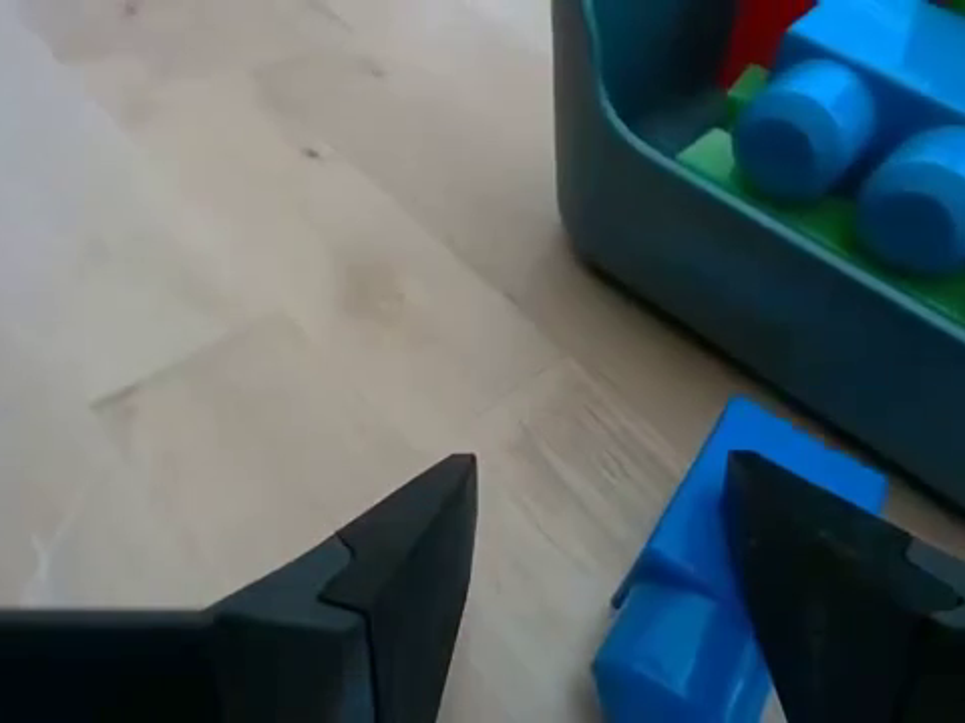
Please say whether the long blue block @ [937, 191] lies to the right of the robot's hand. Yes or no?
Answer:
Yes
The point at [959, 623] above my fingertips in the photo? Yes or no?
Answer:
No
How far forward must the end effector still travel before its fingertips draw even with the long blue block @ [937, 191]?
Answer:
3.5 cm
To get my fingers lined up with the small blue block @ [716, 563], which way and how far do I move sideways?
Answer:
1.7 cm to the right
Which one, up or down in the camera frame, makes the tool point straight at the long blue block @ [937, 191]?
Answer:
Up
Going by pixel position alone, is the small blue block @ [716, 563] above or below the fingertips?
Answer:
Below
